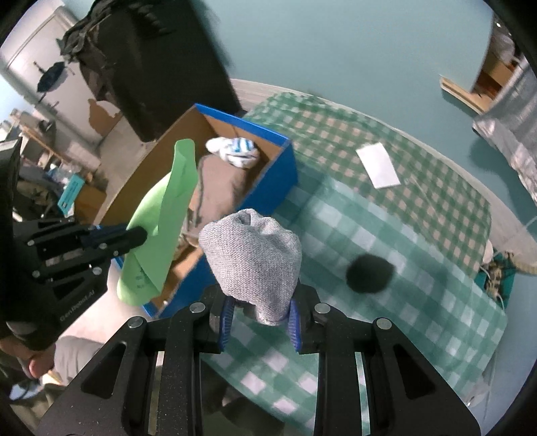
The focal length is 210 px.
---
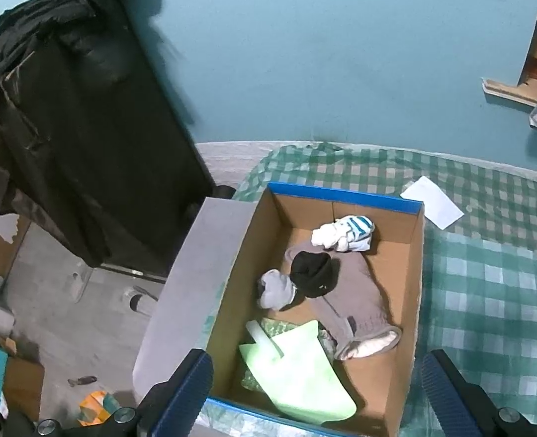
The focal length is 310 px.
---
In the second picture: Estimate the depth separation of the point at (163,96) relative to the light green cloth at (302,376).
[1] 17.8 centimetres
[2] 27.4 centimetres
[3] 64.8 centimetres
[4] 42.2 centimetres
3
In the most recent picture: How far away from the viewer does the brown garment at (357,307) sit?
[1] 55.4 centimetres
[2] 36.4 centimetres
2
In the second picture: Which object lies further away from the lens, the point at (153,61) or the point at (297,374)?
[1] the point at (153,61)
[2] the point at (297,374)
1
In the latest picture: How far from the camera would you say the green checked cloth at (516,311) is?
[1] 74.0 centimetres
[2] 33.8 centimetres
2
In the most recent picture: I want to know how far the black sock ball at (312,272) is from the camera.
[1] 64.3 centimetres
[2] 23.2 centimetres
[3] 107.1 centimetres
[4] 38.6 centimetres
4
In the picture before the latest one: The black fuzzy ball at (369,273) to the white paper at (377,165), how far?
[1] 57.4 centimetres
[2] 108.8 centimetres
1
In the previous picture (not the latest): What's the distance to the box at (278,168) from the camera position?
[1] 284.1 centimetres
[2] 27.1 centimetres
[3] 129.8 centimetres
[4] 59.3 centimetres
2
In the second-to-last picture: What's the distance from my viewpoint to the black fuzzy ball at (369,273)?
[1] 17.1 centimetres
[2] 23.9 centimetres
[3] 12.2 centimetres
2
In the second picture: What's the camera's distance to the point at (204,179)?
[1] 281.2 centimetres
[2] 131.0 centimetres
2
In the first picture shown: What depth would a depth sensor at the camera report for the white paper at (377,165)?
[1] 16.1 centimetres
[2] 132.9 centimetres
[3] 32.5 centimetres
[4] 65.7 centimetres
4
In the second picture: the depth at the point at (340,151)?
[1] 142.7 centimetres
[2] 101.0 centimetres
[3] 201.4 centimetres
2
